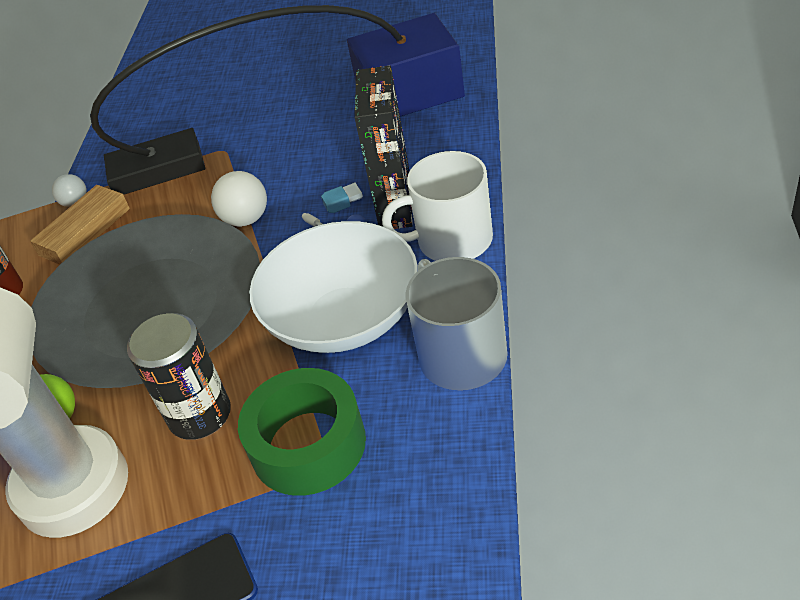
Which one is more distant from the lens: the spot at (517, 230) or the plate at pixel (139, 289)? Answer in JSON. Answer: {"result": "spot at (517, 230)"}
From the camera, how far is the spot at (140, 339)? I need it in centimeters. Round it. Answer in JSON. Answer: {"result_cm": 85}
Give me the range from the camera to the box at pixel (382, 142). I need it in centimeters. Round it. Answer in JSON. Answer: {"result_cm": 99}
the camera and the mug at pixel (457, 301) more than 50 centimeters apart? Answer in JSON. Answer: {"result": true}
